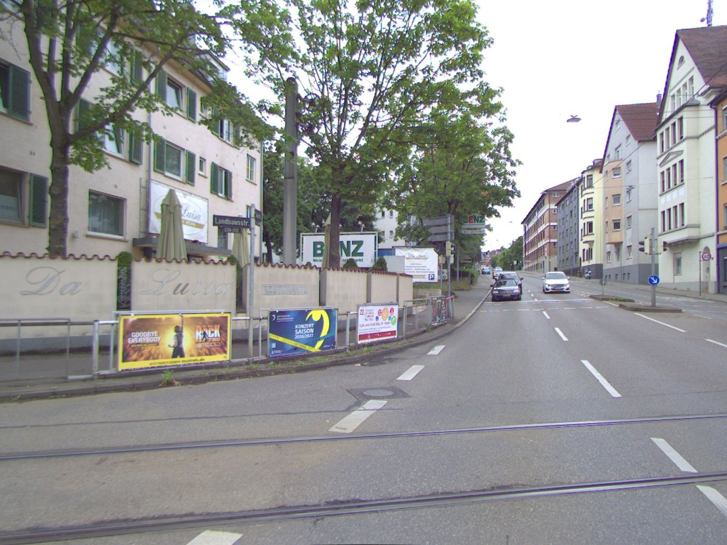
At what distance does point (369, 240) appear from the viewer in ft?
88.9

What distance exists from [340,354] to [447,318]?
795 cm

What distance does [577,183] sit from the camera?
7230cm

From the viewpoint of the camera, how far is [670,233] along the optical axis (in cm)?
3689

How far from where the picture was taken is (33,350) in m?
9.11

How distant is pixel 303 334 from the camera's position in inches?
375

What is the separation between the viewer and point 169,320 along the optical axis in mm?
7712

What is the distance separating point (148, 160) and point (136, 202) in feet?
6.23

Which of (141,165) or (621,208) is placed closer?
(141,165)

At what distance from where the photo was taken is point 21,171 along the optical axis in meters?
13.4

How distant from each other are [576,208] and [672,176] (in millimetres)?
37609

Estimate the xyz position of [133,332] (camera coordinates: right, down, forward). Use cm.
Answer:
(-377, 95, 736)

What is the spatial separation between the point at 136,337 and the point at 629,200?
52.9 meters

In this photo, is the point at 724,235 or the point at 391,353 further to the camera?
the point at 724,235

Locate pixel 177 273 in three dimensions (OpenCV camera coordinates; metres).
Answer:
(-4.32, 0.03, 10.45)

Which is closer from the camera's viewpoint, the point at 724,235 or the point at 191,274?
the point at 191,274

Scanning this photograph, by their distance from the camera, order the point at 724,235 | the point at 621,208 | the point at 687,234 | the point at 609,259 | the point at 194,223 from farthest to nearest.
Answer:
the point at 609,259 → the point at 621,208 → the point at 687,234 → the point at 724,235 → the point at 194,223

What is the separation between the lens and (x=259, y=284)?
1168 centimetres

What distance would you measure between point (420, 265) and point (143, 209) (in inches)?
573

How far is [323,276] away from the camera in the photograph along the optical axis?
1331 cm

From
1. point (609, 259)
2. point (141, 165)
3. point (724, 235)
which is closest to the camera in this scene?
point (141, 165)

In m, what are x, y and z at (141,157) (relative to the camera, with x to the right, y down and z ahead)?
(-8.98, -4.45, 18.17)

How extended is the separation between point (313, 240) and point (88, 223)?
13570mm
